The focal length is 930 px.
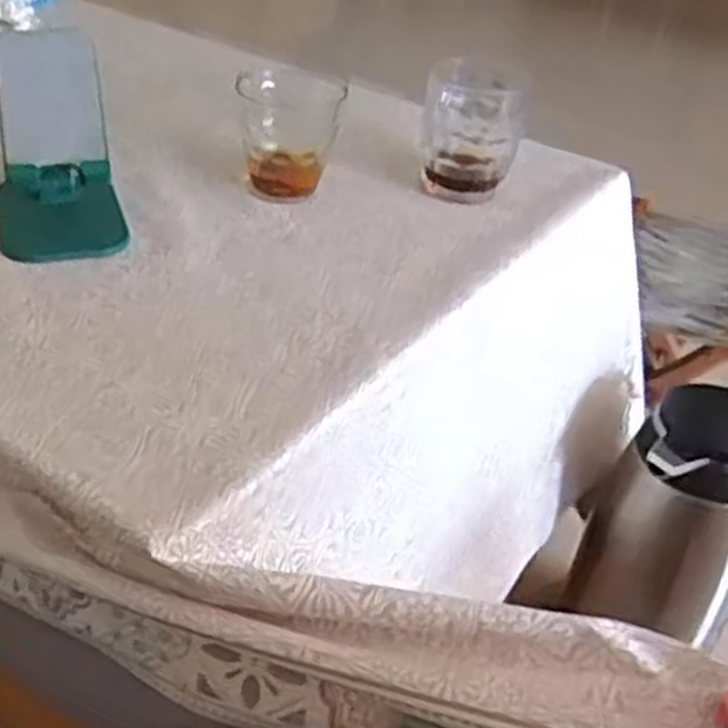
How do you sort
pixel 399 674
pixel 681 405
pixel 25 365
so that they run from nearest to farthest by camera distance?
pixel 399 674 → pixel 25 365 → pixel 681 405

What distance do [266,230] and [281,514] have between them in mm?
264

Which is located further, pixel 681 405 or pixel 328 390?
pixel 681 405

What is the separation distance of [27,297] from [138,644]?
0.757 feet

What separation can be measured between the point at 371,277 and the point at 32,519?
0.283 m

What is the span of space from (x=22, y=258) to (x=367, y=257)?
0.237m

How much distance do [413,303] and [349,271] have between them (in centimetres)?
4.8

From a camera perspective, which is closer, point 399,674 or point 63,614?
point 399,674

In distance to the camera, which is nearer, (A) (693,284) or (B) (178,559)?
(B) (178,559)

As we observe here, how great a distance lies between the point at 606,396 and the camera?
35.91 inches

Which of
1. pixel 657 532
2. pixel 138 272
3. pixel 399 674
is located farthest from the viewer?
pixel 657 532

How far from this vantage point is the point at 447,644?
44.5 cm

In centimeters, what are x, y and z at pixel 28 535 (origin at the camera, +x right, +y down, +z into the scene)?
(-16.8, 8.6, 45.4)

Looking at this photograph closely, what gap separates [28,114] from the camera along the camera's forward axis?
1.891ft

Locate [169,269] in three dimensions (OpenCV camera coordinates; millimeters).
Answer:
(-132, -64, 618)

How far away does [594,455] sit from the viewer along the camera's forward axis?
0.922 meters

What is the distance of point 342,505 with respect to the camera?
55.8 cm

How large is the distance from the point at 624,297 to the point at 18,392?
24.55 inches

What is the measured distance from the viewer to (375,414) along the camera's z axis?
21.58 inches

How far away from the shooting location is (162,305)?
0.576 metres

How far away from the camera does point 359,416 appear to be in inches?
20.97

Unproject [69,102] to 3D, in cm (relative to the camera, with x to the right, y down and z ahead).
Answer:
(-19.2, -17.1, 58.8)

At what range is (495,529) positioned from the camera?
74.3 cm
